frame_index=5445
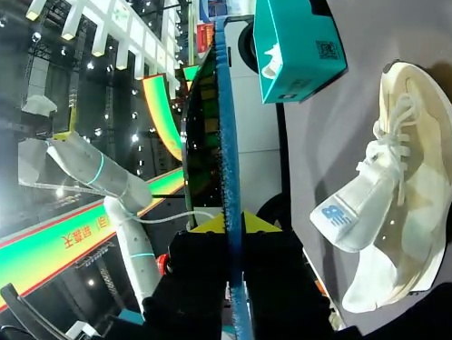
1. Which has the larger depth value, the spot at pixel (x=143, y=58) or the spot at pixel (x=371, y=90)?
the spot at pixel (x=143, y=58)
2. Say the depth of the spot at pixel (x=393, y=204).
11.7 cm
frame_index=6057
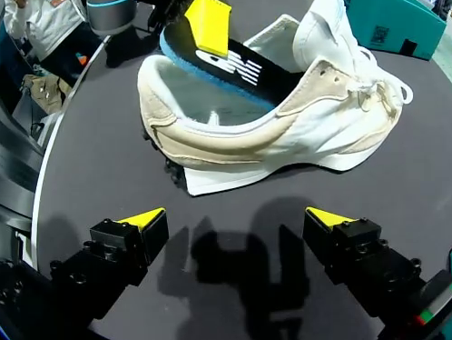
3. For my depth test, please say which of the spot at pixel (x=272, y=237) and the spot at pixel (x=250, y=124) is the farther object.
the spot at pixel (x=272, y=237)
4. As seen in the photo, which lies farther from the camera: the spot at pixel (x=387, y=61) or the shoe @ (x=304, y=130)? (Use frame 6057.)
the spot at pixel (x=387, y=61)
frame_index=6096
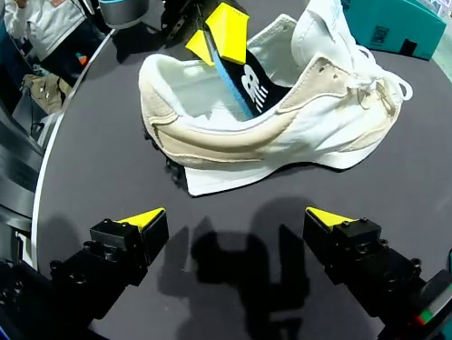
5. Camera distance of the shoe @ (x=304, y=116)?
10.8 cm
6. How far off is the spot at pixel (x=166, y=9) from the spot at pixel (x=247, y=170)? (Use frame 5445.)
821.6 cm
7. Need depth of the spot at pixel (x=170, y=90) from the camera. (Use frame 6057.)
10.7 cm
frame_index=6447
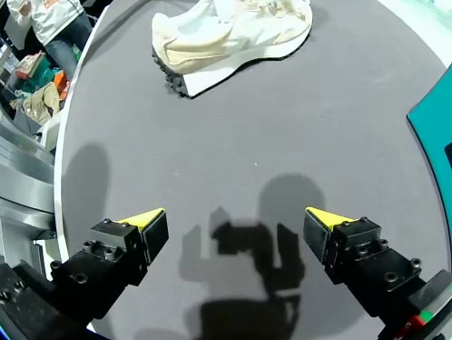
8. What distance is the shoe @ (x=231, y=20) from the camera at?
18.4 cm
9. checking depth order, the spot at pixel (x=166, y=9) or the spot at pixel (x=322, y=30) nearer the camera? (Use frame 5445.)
the spot at pixel (x=322, y=30)
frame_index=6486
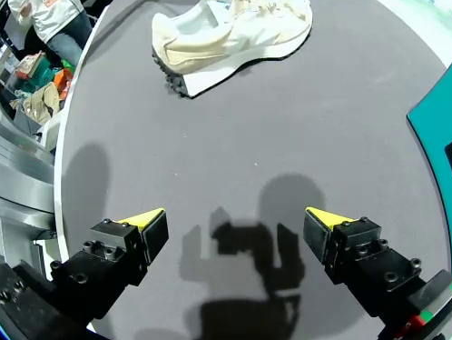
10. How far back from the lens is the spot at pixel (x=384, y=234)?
16.8 cm
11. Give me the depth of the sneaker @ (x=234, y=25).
19.0 cm
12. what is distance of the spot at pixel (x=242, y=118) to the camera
24.1 cm
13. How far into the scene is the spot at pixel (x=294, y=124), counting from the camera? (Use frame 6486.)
22.7 cm
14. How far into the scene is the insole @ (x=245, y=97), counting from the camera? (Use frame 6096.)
11.2 cm
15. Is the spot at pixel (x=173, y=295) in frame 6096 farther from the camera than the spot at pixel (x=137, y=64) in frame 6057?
no
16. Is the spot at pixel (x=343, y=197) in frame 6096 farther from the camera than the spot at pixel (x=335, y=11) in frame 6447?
no
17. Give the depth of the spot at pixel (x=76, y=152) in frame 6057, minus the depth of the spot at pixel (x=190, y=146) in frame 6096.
10.9 cm
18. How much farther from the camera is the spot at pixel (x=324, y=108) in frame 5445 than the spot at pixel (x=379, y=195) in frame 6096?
27.9 cm
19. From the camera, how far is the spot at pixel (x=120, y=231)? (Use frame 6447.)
7.1 cm
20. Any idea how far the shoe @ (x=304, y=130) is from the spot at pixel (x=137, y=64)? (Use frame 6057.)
32.9 cm
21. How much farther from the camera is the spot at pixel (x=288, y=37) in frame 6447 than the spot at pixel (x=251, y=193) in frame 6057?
4.5 cm
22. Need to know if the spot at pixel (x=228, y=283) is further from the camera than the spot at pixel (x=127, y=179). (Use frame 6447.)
no
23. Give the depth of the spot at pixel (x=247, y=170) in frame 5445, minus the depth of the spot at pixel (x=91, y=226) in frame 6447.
230.7 cm
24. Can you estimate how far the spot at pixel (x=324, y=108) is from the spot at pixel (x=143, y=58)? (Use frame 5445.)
780.9 cm
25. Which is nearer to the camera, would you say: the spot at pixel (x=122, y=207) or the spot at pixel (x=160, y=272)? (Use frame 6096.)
the spot at pixel (x=160, y=272)
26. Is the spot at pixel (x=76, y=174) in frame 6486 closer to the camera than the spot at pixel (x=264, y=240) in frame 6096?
no
